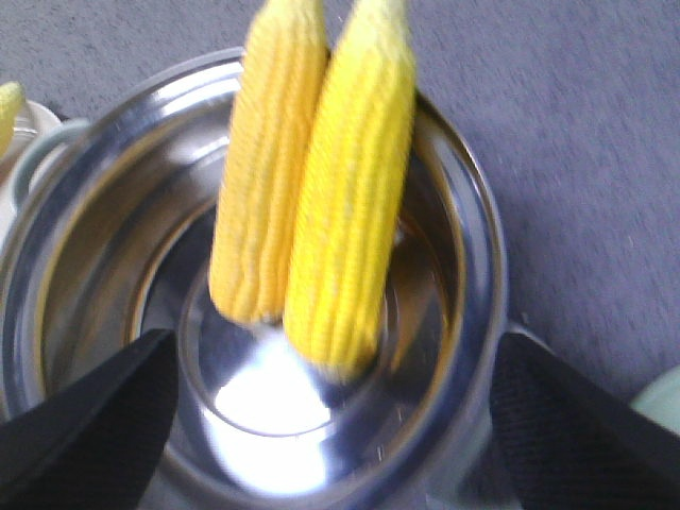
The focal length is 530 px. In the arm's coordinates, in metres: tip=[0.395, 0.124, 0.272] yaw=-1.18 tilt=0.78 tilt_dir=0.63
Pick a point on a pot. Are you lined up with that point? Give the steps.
Pot: pixel (104, 266)
Going straight down, the gripper lands at: (415, 426)
Error right in the picture ≈ -0.163 m
Error up in the picture ≈ 0.080 m
Picture right, in the arm's axes = (cos(yaw), sin(yaw)) = (cos(-1.18), sin(-1.18)) = (0.381, -0.925)
Picture up, in the arm's axes = (-sin(yaw), cos(yaw)) = (0.925, 0.381)
Move = error right × picture right + error up × picture up = -0.163 × (0.381, -0.925) + 0.080 × (0.925, 0.381) = (0.012, 0.181) m
Goal = tip + move = (0.395, 0.124) + (0.012, 0.181) = (0.407, 0.305) m
Distance to move = √(0.012² + 0.181²) = 0.181 m
Lined up (within 0.02 m)? 0.181 ≥ 0.02, so no
